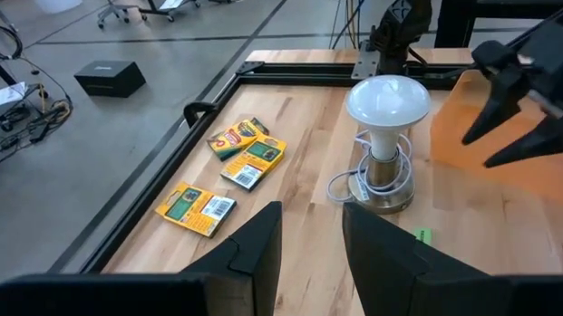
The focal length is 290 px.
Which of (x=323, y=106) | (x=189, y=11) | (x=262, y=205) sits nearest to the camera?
(x=262, y=205)

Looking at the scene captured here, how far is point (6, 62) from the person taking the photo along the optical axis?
3.455 m

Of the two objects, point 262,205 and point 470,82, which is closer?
point 262,205

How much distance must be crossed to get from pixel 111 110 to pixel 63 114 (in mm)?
472

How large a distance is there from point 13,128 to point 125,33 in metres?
1.886

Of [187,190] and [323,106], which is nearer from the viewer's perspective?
[187,190]

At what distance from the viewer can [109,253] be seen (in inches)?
17.57

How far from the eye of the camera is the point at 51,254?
1.558 metres

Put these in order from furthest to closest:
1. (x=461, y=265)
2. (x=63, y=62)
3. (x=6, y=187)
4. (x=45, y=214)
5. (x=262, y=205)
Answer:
(x=63, y=62) > (x=6, y=187) > (x=45, y=214) > (x=262, y=205) > (x=461, y=265)

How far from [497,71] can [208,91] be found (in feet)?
7.664

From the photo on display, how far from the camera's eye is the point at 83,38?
401.6 cm

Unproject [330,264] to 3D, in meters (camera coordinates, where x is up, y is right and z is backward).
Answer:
(-0.140, 0.064, -0.380)

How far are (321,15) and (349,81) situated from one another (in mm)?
2907

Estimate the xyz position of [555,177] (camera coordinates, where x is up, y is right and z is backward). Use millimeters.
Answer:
(-27, 373, -391)

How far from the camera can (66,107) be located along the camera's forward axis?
2655 millimetres

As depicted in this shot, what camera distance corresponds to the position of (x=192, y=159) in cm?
57.9

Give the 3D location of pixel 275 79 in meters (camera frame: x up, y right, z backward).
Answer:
(0.191, -0.015, -0.716)

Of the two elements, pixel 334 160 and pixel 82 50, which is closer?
pixel 334 160

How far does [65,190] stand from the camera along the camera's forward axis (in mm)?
1908

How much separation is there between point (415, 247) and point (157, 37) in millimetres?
4114

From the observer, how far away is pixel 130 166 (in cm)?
196.4

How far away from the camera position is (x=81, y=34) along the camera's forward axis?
416.3cm

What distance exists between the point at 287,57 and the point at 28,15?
650.0 centimetres
